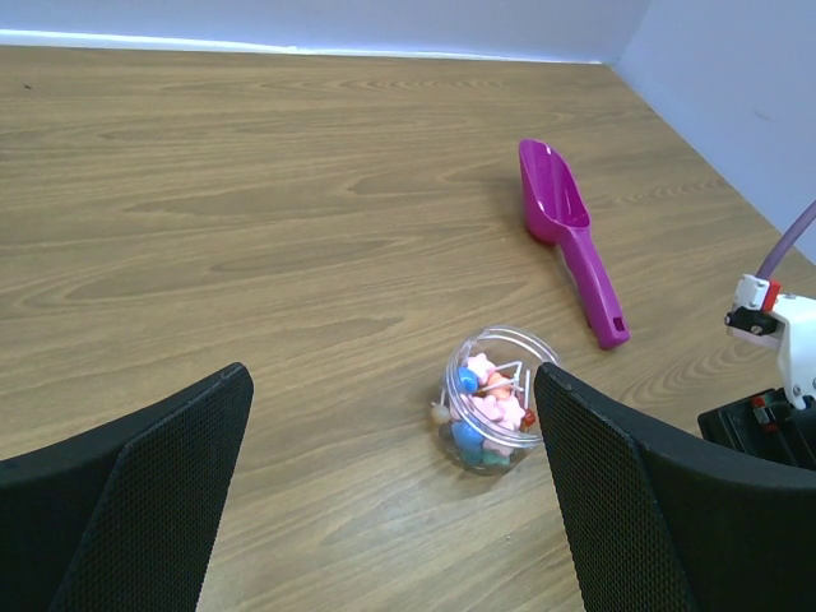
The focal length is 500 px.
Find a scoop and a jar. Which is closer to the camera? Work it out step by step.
Scoop: pixel (556, 216), depth ≈ 49.3 cm
Jar: pixel (482, 415), depth ≈ 32.0 cm
Compare the depths: 32.0 < 49.3
Closer to the camera: jar
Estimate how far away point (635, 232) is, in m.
0.561
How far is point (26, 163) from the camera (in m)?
0.393
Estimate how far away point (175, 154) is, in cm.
44.2
